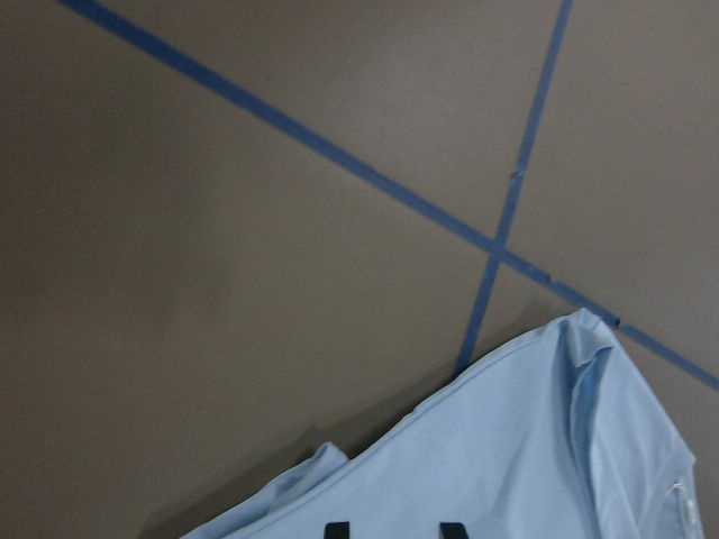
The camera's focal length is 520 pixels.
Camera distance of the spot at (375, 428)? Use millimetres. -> Its depth is about 279mm.
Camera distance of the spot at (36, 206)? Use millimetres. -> Its depth is about 215mm.
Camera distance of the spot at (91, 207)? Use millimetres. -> Its depth is about 223mm.
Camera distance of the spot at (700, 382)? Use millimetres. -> Its depth is about 403mm.
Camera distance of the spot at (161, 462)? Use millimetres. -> Its depth is about 233mm.
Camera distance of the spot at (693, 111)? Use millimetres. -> Its depth is about 394mm.
